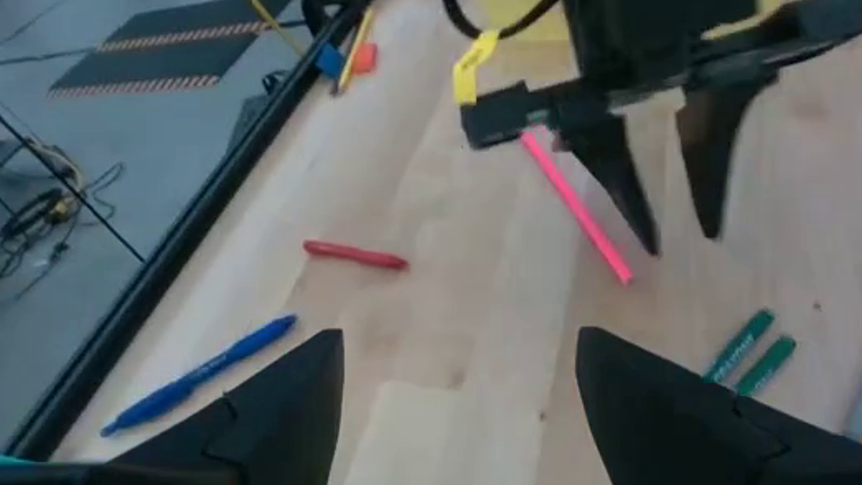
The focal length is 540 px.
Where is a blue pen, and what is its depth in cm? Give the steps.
Pixel: (167, 398)
Endpoints: (102, 436), (296, 320)
Size in the image = √((296 − 102)² + (436 − 320)²) = 226 px
Real size ≈ 14.0 cm
Distance = focal length × real size / size in the image = 540 × 14.0 / 226 = 33.5 cm
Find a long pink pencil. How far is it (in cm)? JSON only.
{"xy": [566, 192], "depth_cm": 36.1}
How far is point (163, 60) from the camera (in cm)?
308.5
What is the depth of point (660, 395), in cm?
7.6
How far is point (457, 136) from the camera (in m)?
0.436
